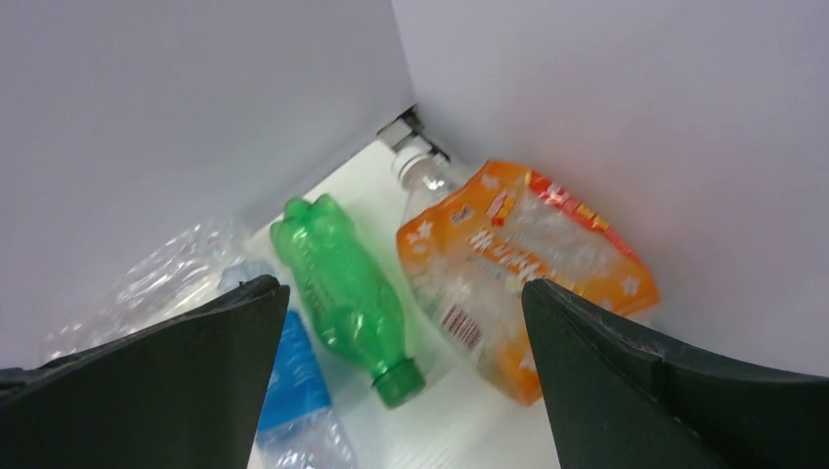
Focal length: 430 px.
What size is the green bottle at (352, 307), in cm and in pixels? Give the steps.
True size ≈ 15.9 cm
Endpoints: (288, 202), (408, 398)
Size in the image = √((408 − 288)² + (398 − 202)²) = 230 px
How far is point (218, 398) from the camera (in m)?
0.099
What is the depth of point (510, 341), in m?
0.239
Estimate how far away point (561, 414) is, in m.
0.114
